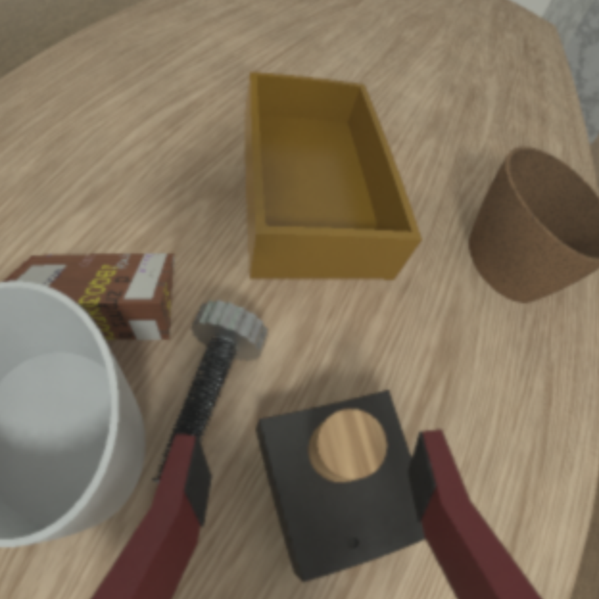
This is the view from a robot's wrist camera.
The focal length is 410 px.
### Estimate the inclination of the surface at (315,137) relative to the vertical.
90 deg

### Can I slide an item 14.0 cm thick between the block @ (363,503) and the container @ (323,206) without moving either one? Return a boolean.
false

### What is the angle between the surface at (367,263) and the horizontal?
90 deg

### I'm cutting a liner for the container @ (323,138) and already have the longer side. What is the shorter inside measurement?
8.5 cm

